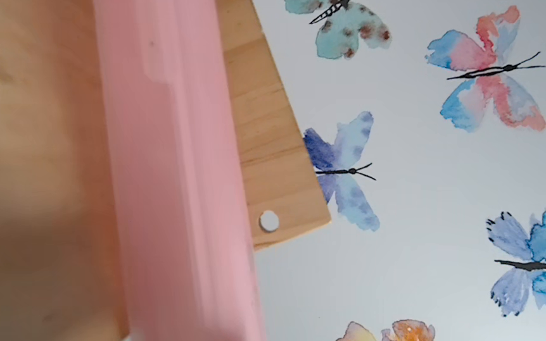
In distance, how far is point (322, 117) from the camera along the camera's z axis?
588 mm

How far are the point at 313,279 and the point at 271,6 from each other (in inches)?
13.92

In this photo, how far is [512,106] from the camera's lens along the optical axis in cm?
57.1

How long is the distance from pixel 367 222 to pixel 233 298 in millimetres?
500

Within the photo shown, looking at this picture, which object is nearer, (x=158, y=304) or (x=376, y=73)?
(x=158, y=304)

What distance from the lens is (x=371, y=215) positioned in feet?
1.897

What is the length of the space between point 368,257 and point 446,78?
23.3 cm

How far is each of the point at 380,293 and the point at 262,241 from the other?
17.61 inches

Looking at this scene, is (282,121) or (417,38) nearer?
(282,121)

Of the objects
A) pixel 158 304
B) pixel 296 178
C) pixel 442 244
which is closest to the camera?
pixel 158 304

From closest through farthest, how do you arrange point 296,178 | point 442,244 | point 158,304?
point 158,304
point 296,178
point 442,244

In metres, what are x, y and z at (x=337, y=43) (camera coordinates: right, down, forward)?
(0.082, -0.161, 0.590)

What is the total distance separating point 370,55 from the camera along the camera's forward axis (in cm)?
58.7

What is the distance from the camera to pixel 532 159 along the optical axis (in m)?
0.566

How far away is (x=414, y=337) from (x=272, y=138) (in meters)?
0.478

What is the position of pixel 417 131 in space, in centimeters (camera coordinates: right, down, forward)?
(17.7, -4.8, 57.8)

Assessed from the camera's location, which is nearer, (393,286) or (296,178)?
(296,178)

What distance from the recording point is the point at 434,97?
57.9 centimetres

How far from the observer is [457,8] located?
0.581 m

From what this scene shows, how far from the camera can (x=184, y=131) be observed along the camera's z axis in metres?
0.088

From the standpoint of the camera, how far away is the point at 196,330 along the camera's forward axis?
3.43 inches

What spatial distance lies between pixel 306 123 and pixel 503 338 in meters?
0.327

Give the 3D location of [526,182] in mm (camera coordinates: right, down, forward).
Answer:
(291, 11, 566)
